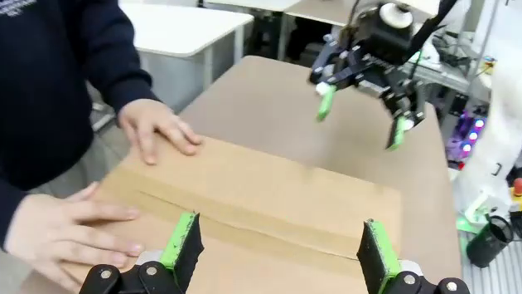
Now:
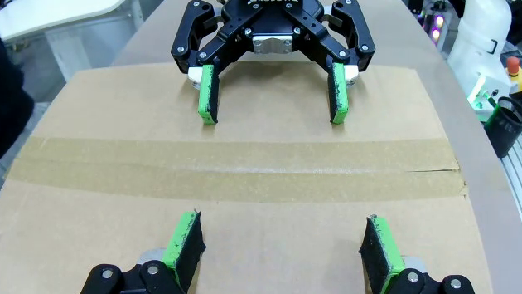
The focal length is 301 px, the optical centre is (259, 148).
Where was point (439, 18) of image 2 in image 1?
[479, 122]
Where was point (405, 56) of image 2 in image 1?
[415, 166]
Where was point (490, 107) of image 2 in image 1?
[484, 222]
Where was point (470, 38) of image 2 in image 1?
[479, 158]
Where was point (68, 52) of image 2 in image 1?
hidden
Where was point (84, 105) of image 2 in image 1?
[165, 153]
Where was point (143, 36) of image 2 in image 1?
[211, 94]
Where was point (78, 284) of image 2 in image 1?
hidden
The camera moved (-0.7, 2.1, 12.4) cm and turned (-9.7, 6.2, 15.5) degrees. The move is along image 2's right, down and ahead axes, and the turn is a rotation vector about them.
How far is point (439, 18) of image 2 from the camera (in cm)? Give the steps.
In image 1: (479, 122)
Lens distortion: too large to triangulate
Depth ≈ 155.9 cm
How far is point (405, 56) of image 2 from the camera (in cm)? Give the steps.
In image 1: (415, 166)
Lens distortion: too large to triangulate
Depth ≈ 45.6 cm
